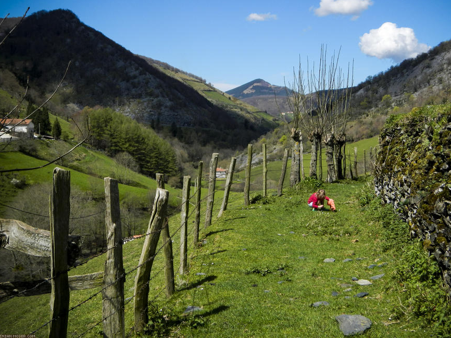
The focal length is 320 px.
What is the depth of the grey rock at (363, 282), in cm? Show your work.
Edges: (356, 282), (371, 282)
True span ≈ 38.3 cm
Span in the image = 371 - 356 = 15 px
Depth = focal length · true span / span in the image = 320 · 38.3 / 15 = 817.1 cm
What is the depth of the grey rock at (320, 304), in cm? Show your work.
Edges: (311, 305), (329, 303)
True span ≈ 39.1 cm
Span in the image = √((329 - 311)² + (305 - 303)²) = 18 px
Depth = focal length · true span / span in the image = 320 · 39.1 / 18 = 695.1 cm
